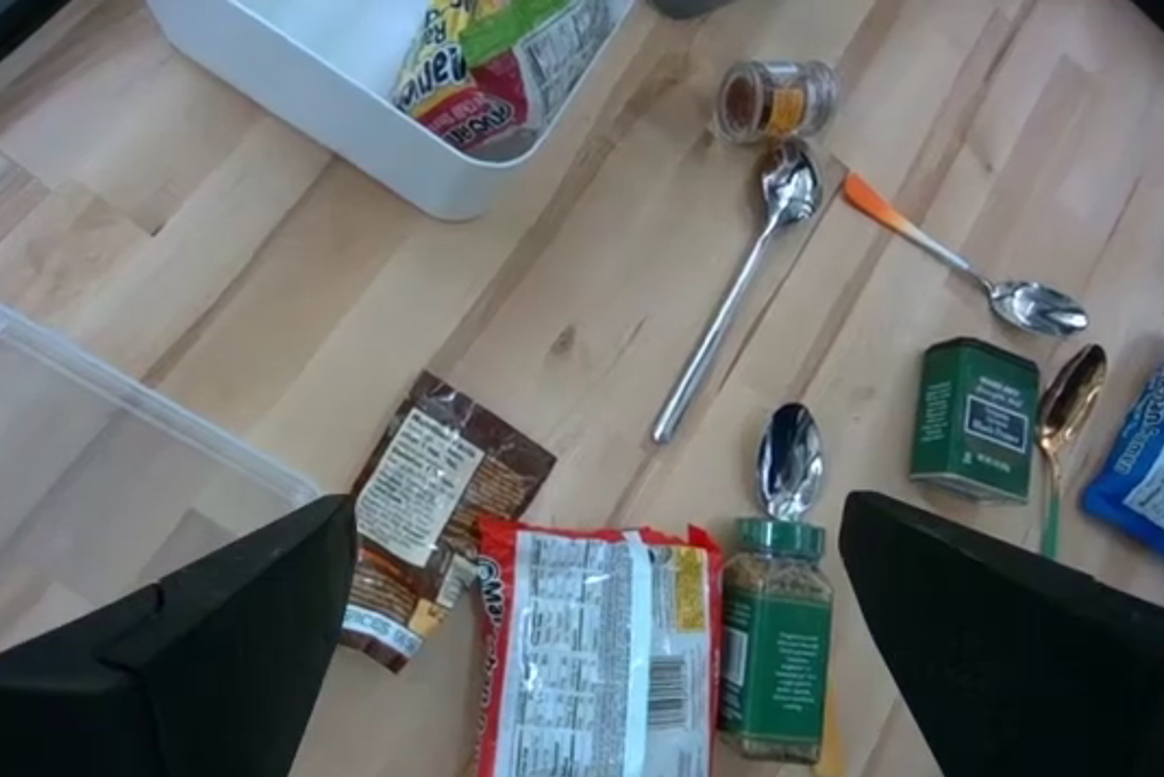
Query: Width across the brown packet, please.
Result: 6.3 centimetres
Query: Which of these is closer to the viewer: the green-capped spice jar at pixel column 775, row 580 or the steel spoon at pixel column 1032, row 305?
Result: the green-capped spice jar
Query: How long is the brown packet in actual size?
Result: 11.9 centimetres
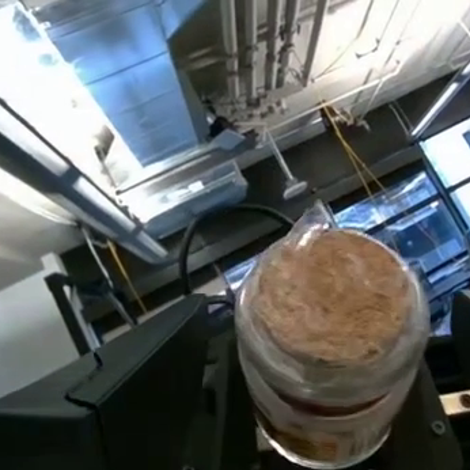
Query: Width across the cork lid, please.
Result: 3.2 centimetres
